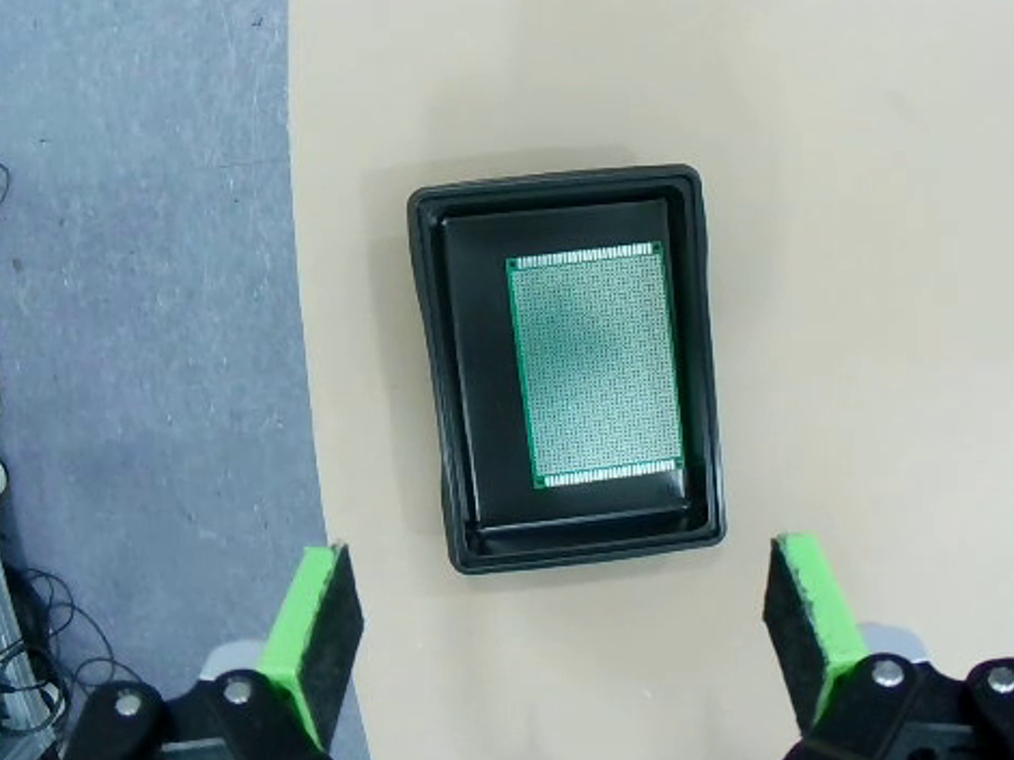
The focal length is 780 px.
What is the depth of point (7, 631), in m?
1.113
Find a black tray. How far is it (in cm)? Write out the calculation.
Location: (472, 231)
Opposite edges: (550, 176), (593, 561)
Size in pixels = √((593 − 550)² + (561 − 176)²) = 387 px
Actual size ≈ 19.0 cm
Depth = focal length × actual size ÷ size in pixels = 780 × 19.0 ÷ 387 = 38.3 cm
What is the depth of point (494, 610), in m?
0.403
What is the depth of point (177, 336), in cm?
124.1
